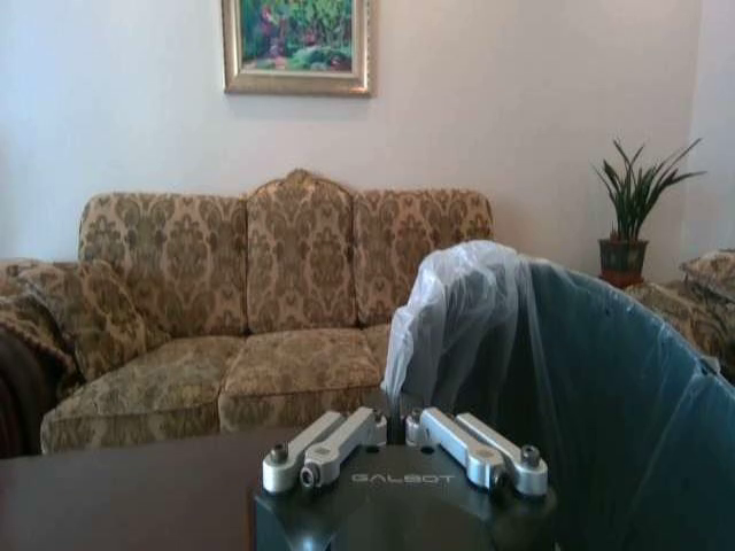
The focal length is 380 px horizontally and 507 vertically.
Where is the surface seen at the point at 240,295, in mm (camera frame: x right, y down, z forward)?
(-609, 62, 1765)

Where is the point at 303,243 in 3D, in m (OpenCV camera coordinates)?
(-0.319, -0.125, 1.818)

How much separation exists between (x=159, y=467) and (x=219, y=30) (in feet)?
5.717

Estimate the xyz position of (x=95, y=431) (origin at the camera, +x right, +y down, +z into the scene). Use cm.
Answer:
(-84.2, 35.4, 114.1)

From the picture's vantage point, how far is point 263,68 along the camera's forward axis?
198.8 cm

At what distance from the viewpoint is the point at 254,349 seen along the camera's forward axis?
152.9 cm

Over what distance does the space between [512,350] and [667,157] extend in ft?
9.575

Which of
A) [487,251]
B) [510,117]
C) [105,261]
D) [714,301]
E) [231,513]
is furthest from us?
[510,117]

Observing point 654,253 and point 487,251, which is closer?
point 487,251

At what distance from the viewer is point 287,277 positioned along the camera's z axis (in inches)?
70.68

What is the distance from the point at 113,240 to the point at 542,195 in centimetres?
233.7

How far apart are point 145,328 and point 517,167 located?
2.079 m

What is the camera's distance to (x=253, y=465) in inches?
30.35

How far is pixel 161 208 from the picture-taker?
5.663ft

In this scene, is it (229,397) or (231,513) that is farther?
(229,397)

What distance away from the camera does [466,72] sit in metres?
2.164

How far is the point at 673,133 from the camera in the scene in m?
2.419

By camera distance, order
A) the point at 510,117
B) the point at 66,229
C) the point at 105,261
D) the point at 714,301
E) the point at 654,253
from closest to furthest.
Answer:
the point at 714,301
the point at 105,261
the point at 66,229
the point at 510,117
the point at 654,253

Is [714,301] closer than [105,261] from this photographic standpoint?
Yes

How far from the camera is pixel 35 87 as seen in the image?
1843 mm

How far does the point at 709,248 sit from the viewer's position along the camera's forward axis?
90.36 inches

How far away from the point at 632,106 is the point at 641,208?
22.23 inches

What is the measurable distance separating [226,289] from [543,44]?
2090 millimetres
